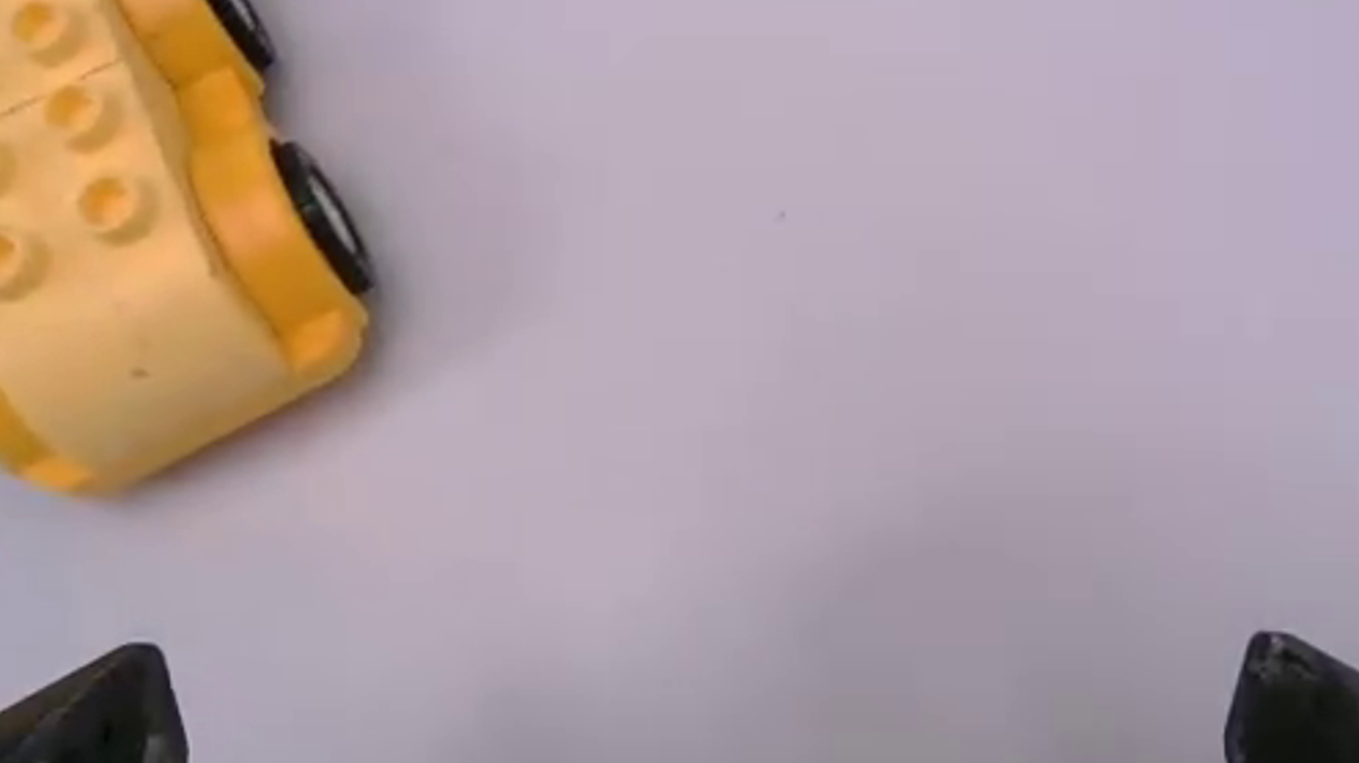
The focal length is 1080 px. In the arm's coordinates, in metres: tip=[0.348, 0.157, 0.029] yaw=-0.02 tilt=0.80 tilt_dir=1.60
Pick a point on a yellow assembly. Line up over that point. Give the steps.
Yellow assembly: pixel (157, 281)
Where the gripper would land: (733, 698)
Offset right in the image ≈ -0.075 m
Offset up in the image ≈ 0.053 m
Image right, in the arm's axes = (cos(yaw), sin(yaw)) = (cos(-0.02), sin(-0.02)) = (1.000, -0.020)
Image up, in the arm's axes = (-sin(yaw), cos(yaw)) = (0.020, 1.000)
Move = offset right × image right + offset up × image up = -0.075 × (1.000, -0.020) + 0.053 × (0.020, 1.000) = (-0.074, 0.054) m
Goal = tip + move = (0.348, 0.157) + (-0.074, 0.054) = (0.274, 0.211) m
Length of the move = √((-0.074)² + 0.054²) = 0.092 m
Lined up before the move (within 0.02 m)? 0.092 ≥ 0.02, so no
